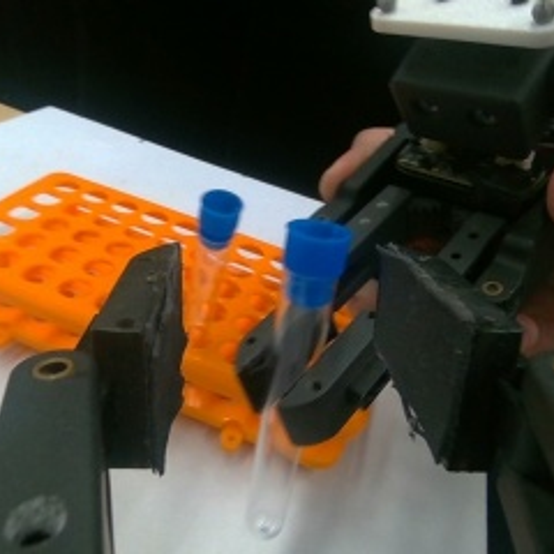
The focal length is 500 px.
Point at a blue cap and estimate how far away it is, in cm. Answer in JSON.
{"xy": [222, 204], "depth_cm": 18.9}
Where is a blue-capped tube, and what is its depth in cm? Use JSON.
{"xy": [317, 238], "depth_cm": 12.1}
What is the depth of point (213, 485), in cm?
23.8
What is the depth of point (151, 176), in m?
0.480
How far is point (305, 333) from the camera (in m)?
0.137
